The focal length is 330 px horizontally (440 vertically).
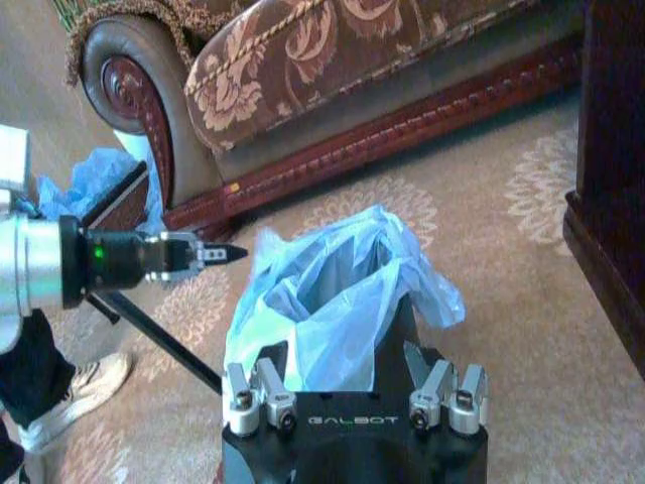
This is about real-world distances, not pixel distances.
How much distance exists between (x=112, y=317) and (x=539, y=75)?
1.401 meters

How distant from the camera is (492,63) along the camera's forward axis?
2.658ft

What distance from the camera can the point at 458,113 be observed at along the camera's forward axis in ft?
2.816

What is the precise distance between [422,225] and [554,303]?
1.055ft

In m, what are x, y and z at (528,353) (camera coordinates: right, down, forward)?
(0.324, 0.125, 0.520)

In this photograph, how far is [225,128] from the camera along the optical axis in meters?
0.887

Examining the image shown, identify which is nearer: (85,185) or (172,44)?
(172,44)

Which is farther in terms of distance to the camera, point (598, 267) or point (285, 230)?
point (285, 230)

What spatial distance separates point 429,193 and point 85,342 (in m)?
1.198

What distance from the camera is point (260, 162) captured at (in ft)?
3.328

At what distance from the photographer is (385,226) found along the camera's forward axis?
0.409 metres

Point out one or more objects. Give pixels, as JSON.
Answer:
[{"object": "garbage bag", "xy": [333, 292]}]

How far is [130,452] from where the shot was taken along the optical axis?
0.719 metres

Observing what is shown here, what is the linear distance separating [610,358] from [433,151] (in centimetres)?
62.4

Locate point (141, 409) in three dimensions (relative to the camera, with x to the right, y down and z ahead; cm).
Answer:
(-44.8, 29.4, 79.2)

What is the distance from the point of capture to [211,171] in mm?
1048

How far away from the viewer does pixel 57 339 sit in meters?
1.235

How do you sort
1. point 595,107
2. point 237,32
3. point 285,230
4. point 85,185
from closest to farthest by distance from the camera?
point 595,107
point 237,32
point 285,230
point 85,185
